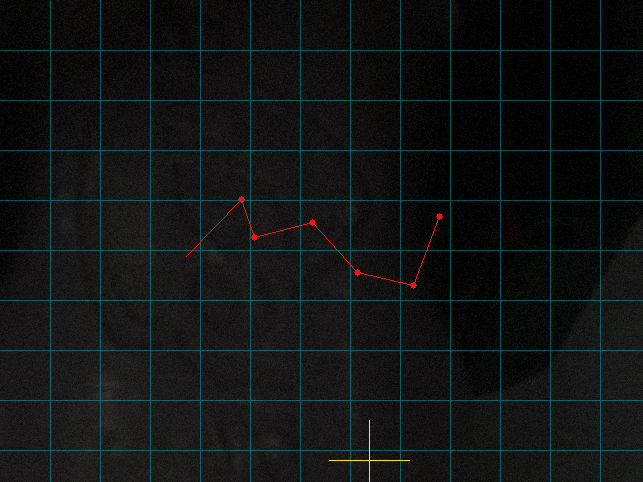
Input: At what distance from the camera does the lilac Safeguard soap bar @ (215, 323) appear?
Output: about 7 centimetres
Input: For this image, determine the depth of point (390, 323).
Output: about 7 centimetres
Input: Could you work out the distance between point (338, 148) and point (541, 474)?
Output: about 6 centimetres
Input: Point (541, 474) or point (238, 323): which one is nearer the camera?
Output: point (238, 323)
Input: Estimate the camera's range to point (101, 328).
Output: about 7 centimetres
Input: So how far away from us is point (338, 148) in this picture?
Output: about 7 centimetres
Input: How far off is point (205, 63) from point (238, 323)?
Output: about 2 centimetres
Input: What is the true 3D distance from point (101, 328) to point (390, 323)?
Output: about 2 centimetres
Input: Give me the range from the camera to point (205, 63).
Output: about 7 centimetres
